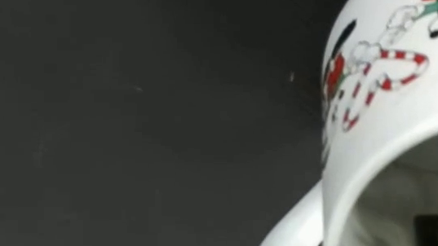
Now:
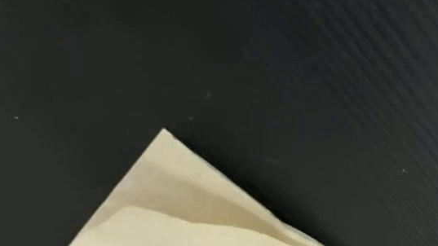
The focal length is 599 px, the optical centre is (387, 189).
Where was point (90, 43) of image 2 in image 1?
out of view
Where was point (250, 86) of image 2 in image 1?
out of view
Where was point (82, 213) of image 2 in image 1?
out of view
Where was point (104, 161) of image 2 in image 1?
out of view
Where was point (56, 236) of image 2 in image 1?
out of view
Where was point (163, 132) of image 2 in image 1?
out of view
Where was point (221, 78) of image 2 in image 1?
out of view
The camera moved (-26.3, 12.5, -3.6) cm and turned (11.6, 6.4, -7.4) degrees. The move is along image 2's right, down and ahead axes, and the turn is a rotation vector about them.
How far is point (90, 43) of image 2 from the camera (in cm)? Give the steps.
Match in image 1: out of view, so can't triangulate
Depth by eye ≈ 27.5 cm
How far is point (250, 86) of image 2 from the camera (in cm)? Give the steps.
Match in image 1: out of view, so can't triangulate
Depth by eye ≈ 29.0 cm
